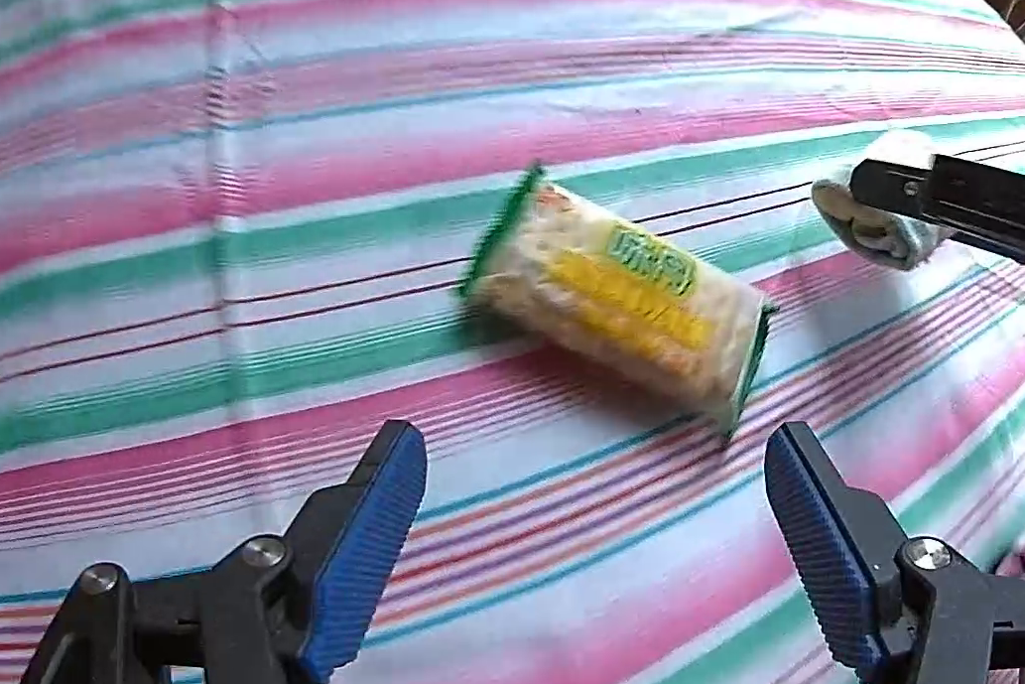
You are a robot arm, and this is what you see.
The camera sees the cracker packet at a depth of 200 mm.
The striped cloth appears at a camera distance of 173 mm.
